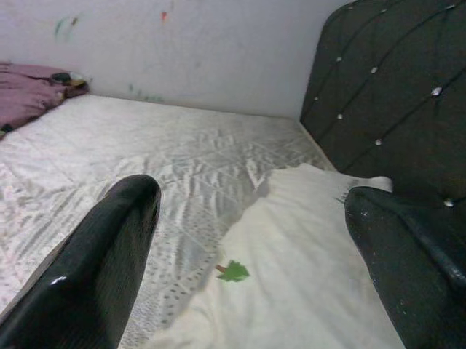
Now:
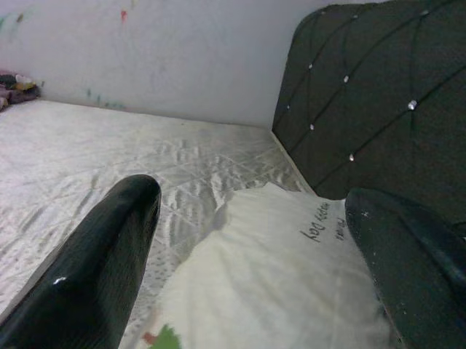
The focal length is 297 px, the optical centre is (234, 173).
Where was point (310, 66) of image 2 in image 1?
[338, 59]
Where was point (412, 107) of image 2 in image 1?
[436, 94]
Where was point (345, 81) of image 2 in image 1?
[373, 71]
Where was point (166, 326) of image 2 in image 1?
[232, 261]
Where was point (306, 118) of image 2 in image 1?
[334, 108]
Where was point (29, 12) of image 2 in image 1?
[82, 15]
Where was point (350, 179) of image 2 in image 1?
[377, 162]
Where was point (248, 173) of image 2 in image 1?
[280, 159]
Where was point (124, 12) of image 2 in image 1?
[164, 13]
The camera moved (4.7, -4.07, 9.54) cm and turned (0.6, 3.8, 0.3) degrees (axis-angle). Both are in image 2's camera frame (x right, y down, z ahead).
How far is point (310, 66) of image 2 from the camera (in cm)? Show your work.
Match in image 1: (338, 59)
Lens distortion: small
Corrected for the turn = (338, 59) rotated by (-0.6, -3.8, -0.3) degrees = (315, 64)
Parallax in x = 315 − 310 = 5 px, too small to triangulate
Depth ≈ 106.8 cm
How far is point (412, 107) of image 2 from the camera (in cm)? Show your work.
Match in image 1: (436, 94)
Lens distortion: small
Corrected for the turn = (436, 94) rotated by (-0.6, -3.8, -0.3) degrees = (408, 100)
Parallax in y = 100 − 107 = -7 px, too small to triangulate
Depth ≈ 58.8 cm
